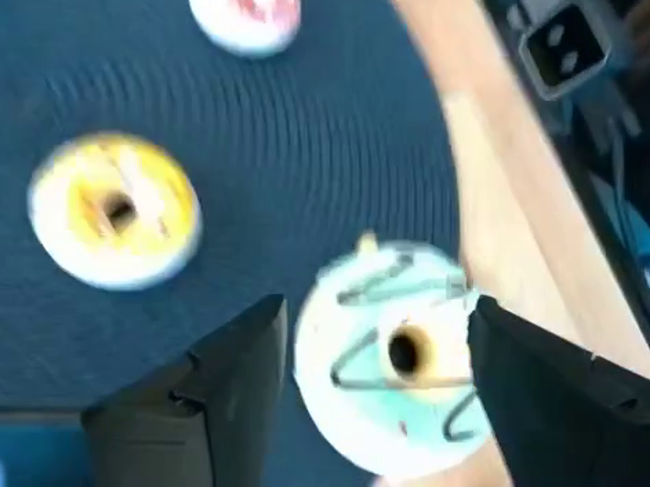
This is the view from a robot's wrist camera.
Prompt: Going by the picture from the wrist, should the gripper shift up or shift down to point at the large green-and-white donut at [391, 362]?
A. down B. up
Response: A

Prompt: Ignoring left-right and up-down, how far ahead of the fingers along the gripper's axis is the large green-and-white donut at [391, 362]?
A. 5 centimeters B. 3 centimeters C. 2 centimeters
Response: A

